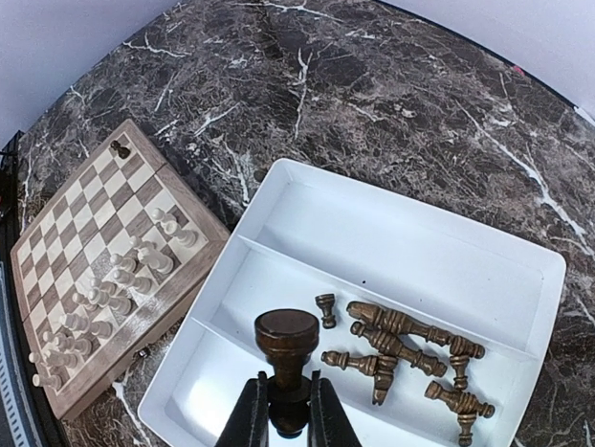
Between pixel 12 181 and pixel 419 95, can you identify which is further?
pixel 12 181

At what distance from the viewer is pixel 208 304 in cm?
26.9

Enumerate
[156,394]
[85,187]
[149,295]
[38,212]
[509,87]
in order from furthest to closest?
[38,212] > [85,187] > [509,87] > [149,295] > [156,394]

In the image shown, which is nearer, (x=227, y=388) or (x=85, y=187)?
(x=227, y=388)

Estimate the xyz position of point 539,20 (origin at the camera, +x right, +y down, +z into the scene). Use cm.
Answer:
(29.3, -24.3, 26.8)

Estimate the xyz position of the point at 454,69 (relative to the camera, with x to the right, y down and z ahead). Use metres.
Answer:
(0.195, -0.189, 0.342)

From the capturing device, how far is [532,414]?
0.601 feet

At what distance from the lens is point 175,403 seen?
252 mm

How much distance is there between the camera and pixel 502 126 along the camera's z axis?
29.5 centimetres

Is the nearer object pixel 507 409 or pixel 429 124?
pixel 507 409

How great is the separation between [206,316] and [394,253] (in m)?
0.171

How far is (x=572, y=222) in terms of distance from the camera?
236 millimetres

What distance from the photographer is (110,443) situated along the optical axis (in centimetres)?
24.5

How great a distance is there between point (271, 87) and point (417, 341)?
0.336m

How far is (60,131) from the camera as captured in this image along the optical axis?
51.3 centimetres

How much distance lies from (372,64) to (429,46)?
3.44 inches

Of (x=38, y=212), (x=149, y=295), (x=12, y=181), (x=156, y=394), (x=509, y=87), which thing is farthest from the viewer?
(x=12, y=181)

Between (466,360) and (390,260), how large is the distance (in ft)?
0.338

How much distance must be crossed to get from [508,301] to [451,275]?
56 mm

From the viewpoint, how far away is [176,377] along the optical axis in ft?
0.844

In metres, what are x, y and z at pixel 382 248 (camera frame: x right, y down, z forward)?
(0.072, 0.021, 0.273)

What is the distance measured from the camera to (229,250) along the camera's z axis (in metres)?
0.272

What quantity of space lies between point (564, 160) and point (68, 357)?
0.555 meters
